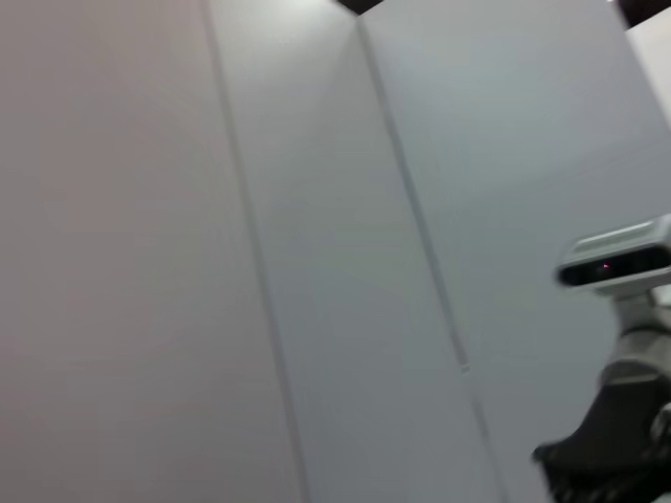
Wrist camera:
In terms of distance to the camera, between point (150, 121) and point (40, 111) the larger belongs to point (150, 121).
The range from the camera to point (340, 250) is 97 cm.
Between point (39, 94) and point (171, 89), the one closer to the camera is point (39, 94).
Along the camera's viewing axis, point (112, 184) is 66 cm out.
From where the picture was taken, point (76, 118) is about 65 cm away.
